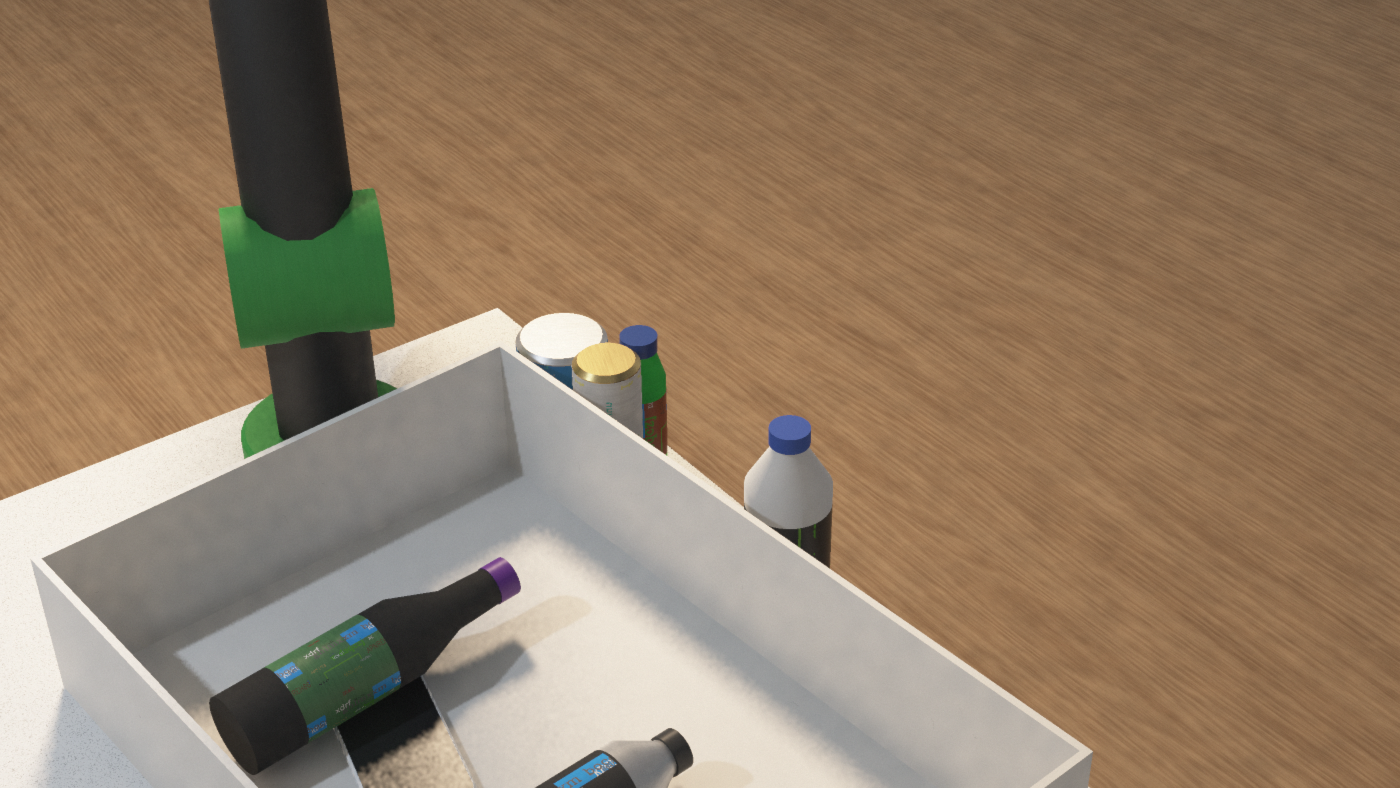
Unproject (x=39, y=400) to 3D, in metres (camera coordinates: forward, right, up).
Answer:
(3.266, -1.080, -0.011)

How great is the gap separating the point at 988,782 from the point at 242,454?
70.4cm

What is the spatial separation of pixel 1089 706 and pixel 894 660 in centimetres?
142.2

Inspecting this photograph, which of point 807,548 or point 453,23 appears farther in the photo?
point 453,23

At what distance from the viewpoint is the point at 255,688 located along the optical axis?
1336 millimetres

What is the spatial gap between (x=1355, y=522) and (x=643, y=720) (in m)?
1.883

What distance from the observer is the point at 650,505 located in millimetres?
1490

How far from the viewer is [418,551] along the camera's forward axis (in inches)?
61.07

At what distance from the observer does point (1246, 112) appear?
4060mm

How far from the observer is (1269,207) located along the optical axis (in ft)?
12.292

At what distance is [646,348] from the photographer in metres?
1.563

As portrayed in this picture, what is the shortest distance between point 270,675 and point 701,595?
324mm

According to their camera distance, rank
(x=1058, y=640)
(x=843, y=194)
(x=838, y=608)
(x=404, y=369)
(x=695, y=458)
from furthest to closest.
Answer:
(x=843, y=194), (x=695, y=458), (x=1058, y=640), (x=404, y=369), (x=838, y=608)

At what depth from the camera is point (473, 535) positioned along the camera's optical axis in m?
1.567

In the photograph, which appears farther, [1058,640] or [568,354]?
[1058,640]

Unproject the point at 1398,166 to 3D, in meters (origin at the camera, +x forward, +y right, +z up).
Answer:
(3.871, 1.353, 0.441)

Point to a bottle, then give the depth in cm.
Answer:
(350,667), 136.0 cm

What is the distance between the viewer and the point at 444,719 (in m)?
1.401
